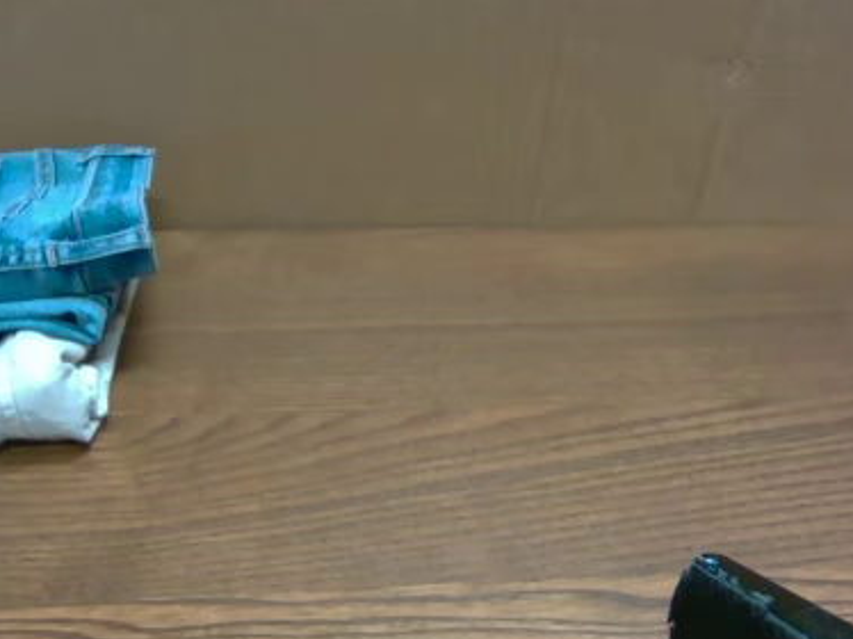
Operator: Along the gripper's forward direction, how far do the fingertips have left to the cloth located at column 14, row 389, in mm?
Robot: 229 mm.
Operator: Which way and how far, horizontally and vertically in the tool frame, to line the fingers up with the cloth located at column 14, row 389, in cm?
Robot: It's 14.9 cm to the left and 11.1 cm down in the gripper's frame.
